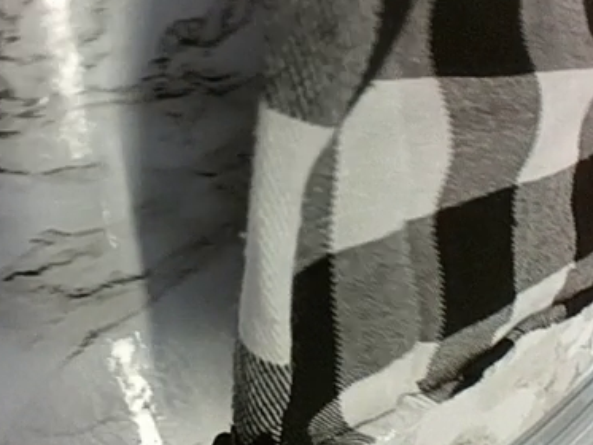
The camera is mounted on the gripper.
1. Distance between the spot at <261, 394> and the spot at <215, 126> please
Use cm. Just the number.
5.4
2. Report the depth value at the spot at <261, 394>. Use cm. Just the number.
10.2
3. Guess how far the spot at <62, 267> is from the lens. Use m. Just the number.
0.098
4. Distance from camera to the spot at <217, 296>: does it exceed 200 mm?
No
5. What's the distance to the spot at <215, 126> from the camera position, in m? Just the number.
0.106
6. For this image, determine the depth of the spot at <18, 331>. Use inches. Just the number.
3.8
